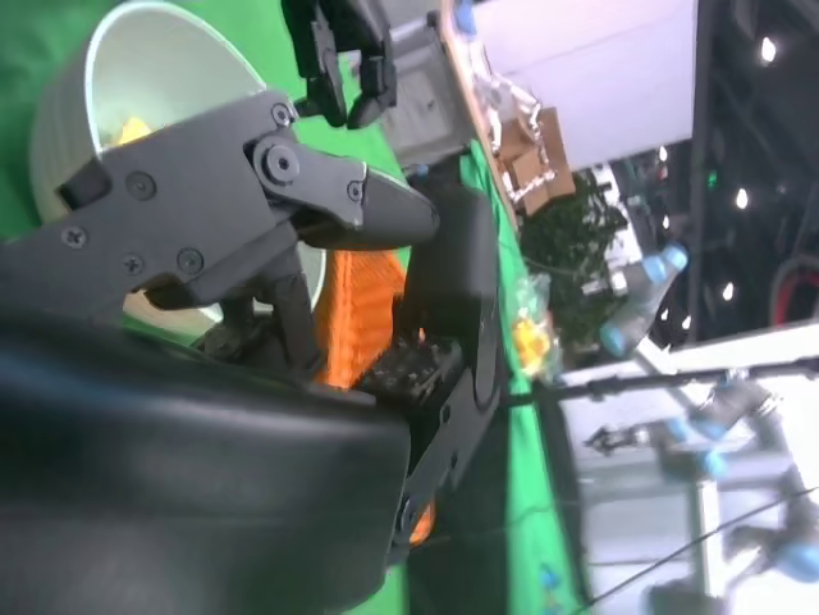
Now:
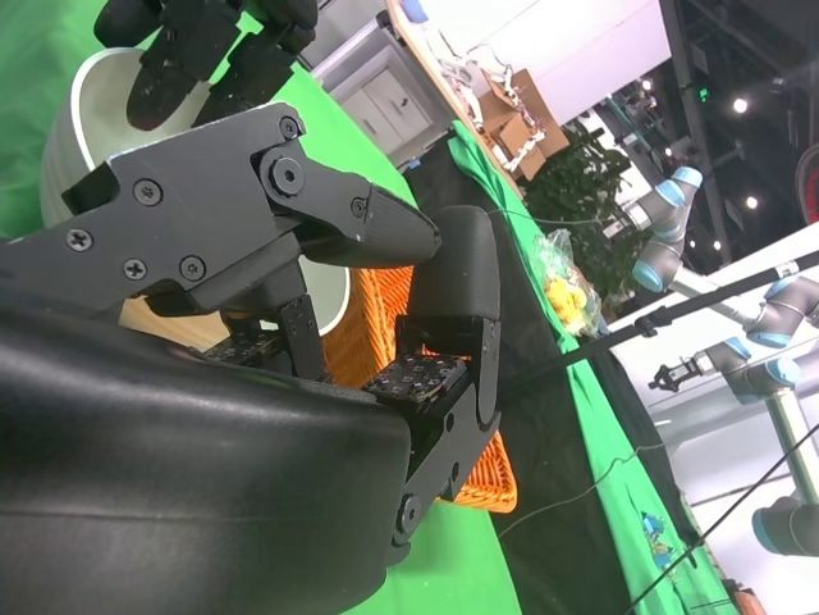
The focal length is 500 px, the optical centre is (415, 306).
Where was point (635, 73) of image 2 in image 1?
[655, 140]
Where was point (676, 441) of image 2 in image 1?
[592, 501]
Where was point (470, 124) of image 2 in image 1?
[487, 145]
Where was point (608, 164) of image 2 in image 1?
[606, 219]
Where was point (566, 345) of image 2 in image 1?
[517, 386]
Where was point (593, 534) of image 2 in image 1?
[491, 574]
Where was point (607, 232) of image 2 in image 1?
[585, 288]
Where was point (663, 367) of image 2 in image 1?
[602, 429]
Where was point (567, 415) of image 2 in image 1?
[499, 454]
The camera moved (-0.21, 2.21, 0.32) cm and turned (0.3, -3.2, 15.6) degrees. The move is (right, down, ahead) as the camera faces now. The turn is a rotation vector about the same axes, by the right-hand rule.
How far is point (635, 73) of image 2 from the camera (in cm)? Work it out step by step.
Match in image 1: (655, 140)
Lens distortion: small
Corrected for the turn = (655, 140) rotated by (-0.3, 3.2, -15.6) degrees = (634, 75)
Shift in y = 75 − 73 = 2 px, too small to triangulate
Depth ≈ 270.8 cm
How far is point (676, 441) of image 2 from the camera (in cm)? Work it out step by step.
Match in image 1: (592, 501)
Lens distortion: small
Corrected for the turn = (592, 501) rotated by (-0.3, 3.2, -15.6) degrees = (672, 449)
Shift in y = 449 − 441 = 8 px, too small to triangulate
Depth ≈ 158.0 cm
